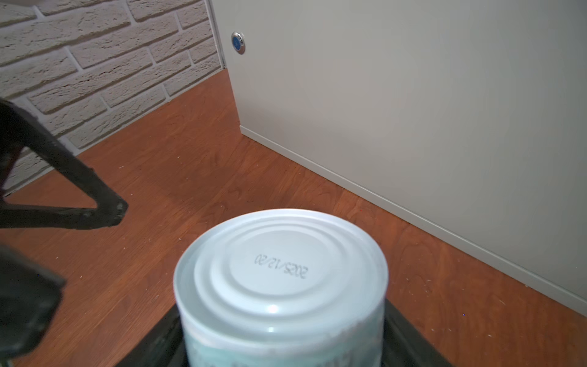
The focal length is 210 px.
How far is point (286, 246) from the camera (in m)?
0.08
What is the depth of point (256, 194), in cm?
34.8
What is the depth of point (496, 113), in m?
0.17
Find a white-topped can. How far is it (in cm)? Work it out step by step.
Position in the image: (280, 279)
Endpoints: (174, 287), (386, 287)
Apparent size = 386 - 174 = 212 px
Real size: about 6.5 cm
Distance = focal length * real size / apparent size = 210 * 6.5 / 212 = 6.4 cm
